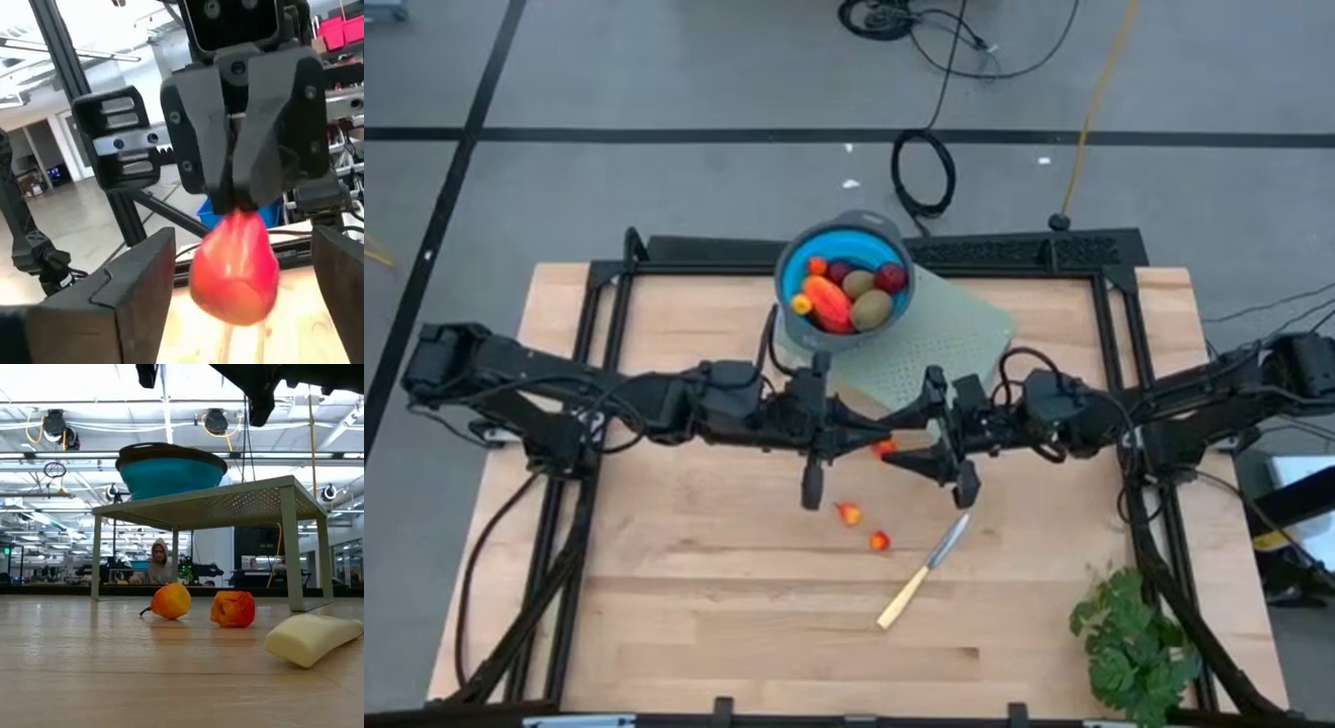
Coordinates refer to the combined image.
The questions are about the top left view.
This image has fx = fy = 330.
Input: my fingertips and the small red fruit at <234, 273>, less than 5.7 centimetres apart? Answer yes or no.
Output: Yes
